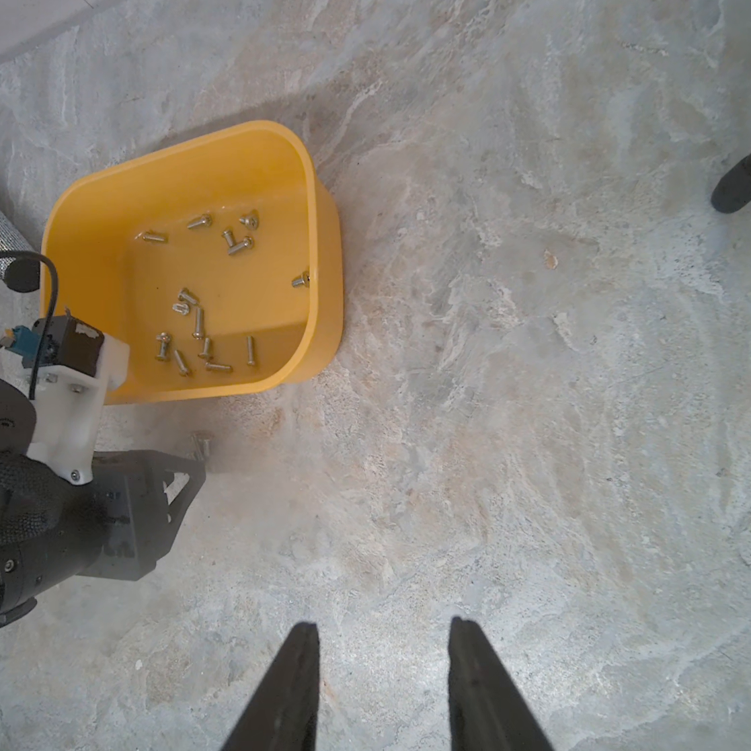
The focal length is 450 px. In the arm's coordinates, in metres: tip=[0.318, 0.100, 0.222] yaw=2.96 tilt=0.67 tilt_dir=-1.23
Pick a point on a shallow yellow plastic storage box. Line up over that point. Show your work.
Shallow yellow plastic storage box: at (243, 169)
Going straight down, the gripper lands at: (506, 501)
Error right in the image: about -0.181 m
Error up in the image: about 0.220 m
Image right, in the arm's axes = (cos(yaw), sin(yaw)) = (cos(2.96), sin(2.96)) = (-0.984, 0.181)
Image up, in the arm's axes = (-sin(yaw), cos(yaw)) = (-0.181, -0.984)
Move = error right * image right + error up * image up = -0.181 * (-0.984, 0.181) + 0.220 * (-0.181, -0.984) = (0.138, -0.249) m
Target = tip + move = (0.318, 0.100) + (0.138, -0.249) = (0.456, -0.149) m
Distance to move = sqrt(0.138^2 + (-0.249)^2) = 0.285 m
Lined up before the move (within 0.02 m)? 0.285 >= 0.02, so no
